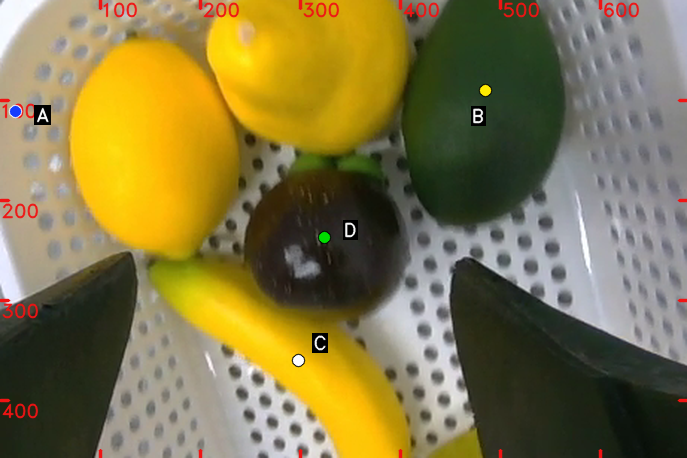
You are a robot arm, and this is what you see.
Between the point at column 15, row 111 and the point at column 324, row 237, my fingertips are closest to the point at column 324, row 237.
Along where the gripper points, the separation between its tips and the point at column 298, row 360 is one inch.
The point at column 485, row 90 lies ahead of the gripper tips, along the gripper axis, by three inches.
